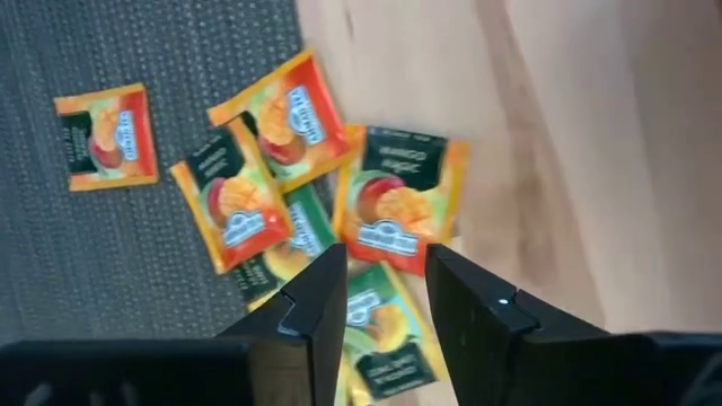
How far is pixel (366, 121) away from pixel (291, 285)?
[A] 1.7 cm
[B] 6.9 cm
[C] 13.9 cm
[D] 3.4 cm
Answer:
C
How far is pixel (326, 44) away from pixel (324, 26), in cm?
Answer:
1.0 cm
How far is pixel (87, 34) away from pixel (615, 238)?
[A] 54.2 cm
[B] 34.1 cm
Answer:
B
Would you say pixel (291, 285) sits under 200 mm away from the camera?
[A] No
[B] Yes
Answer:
B
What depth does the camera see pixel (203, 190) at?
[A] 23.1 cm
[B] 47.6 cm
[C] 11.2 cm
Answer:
A
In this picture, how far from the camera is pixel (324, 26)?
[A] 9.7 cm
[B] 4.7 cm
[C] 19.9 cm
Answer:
C
